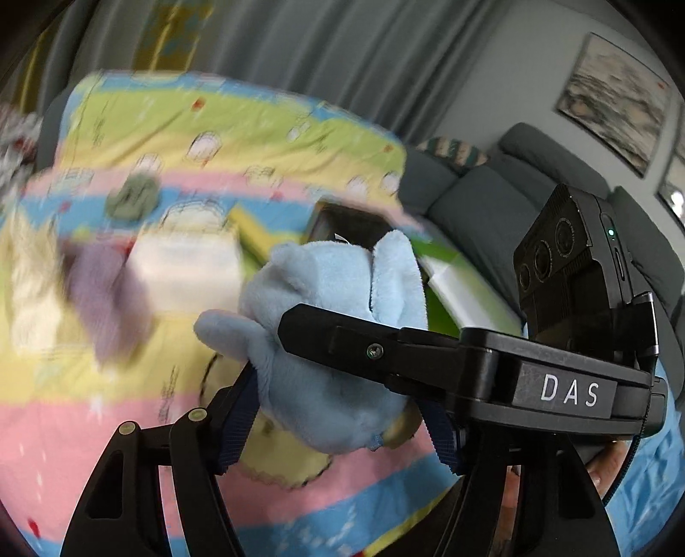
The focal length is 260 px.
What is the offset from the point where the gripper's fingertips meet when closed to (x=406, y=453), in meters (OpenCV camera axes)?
(0.066, 0.123, 0.091)

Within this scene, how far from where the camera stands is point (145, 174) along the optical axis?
295mm

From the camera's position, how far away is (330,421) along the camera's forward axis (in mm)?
88

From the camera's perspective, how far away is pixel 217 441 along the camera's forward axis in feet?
0.206

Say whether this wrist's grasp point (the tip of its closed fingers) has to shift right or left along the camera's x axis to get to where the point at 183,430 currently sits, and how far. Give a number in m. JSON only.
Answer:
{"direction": "left", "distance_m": 0.047}

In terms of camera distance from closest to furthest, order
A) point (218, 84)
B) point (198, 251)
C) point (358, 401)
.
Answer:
point (358, 401), point (198, 251), point (218, 84)

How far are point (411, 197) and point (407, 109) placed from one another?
0.673 metres

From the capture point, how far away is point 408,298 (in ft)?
0.381

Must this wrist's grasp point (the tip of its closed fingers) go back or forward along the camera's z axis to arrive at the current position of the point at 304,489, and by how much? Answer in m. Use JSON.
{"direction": "forward", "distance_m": 0.033}

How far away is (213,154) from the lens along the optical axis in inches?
19.12

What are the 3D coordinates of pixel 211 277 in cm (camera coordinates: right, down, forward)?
(-11.9, -1.5, 22.5)

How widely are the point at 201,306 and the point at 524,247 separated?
26.9 cm

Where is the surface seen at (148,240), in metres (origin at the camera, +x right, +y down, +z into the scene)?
(-0.193, -0.054, 0.211)

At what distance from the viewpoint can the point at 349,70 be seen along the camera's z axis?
832 mm

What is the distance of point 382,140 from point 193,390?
803mm

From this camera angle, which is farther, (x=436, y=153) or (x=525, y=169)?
(x=436, y=153)

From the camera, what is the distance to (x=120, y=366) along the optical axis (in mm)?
167

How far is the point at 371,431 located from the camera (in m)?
0.090

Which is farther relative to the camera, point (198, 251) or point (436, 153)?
point (436, 153)

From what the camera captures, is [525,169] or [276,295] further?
[525,169]

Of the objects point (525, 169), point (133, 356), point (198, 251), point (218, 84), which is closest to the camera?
point (133, 356)

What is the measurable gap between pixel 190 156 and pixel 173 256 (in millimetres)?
399

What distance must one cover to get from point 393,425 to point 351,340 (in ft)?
0.146

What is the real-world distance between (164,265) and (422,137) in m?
1.543

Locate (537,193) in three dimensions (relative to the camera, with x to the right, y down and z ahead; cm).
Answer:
(78.6, -39.6, 77.3)

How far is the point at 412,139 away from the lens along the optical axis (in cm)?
126.8

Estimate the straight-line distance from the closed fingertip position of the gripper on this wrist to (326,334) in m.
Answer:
0.051
